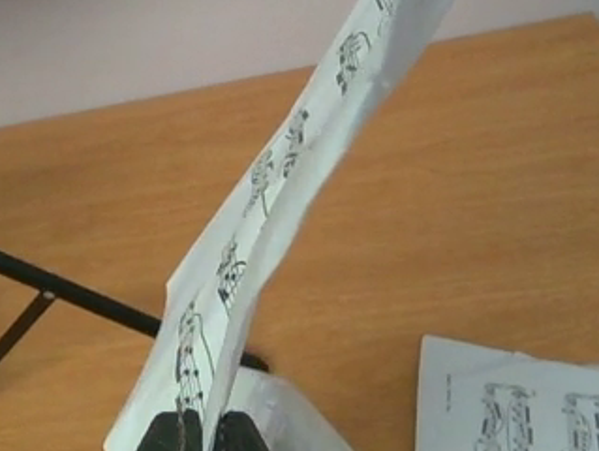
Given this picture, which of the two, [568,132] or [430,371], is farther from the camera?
[568,132]

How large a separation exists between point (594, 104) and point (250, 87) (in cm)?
31.0

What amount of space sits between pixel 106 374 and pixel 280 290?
14.3 centimetres

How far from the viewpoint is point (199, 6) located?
68.8 centimetres

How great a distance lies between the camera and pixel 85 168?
0.698m

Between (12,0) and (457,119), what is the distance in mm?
423

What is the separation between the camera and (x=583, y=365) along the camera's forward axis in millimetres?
484

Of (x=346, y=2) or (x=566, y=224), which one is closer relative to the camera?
(x=566, y=224)

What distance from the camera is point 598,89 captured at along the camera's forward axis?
2.160 ft

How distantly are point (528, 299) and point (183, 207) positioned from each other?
0.938ft

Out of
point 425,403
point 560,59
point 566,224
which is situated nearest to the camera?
point 425,403

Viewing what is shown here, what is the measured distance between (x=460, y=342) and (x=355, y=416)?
8.7 cm

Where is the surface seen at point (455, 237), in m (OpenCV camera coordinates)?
(0.114, 0.008, 0.573)

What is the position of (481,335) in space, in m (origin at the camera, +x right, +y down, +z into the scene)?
(0.118, 0.072, 0.513)

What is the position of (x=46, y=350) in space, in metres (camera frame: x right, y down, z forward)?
(-0.195, 0.097, 0.554)

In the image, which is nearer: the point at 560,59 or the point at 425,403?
the point at 425,403

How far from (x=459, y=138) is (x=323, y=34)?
0.579 feet

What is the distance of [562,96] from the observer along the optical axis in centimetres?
65.8

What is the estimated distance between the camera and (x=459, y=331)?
1.698 ft

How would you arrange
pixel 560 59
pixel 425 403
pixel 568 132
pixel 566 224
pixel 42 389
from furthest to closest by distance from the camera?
pixel 560 59
pixel 568 132
pixel 566 224
pixel 42 389
pixel 425 403

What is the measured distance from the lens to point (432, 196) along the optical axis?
604 mm

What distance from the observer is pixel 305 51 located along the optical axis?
29.00 inches

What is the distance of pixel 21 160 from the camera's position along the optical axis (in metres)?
0.721
